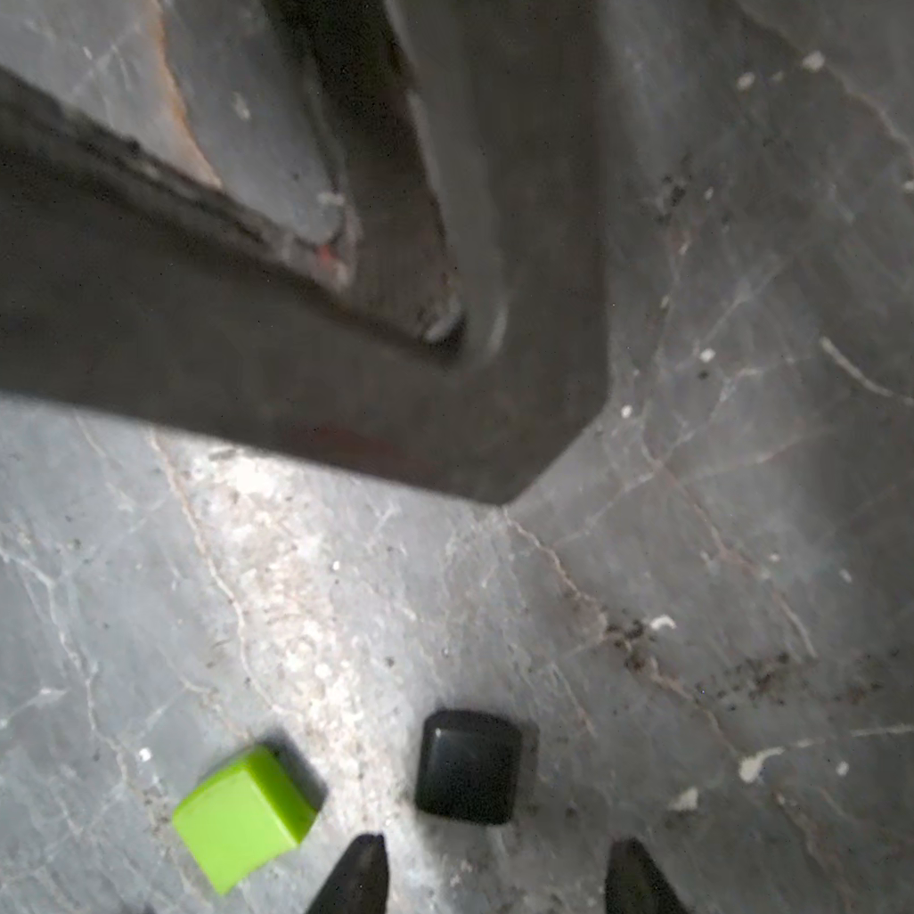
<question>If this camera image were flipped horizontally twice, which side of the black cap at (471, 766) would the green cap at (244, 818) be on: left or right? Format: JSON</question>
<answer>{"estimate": "left"}</answer>
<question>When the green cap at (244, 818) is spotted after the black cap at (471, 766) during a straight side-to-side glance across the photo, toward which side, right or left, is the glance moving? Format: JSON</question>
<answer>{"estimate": "left"}</answer>
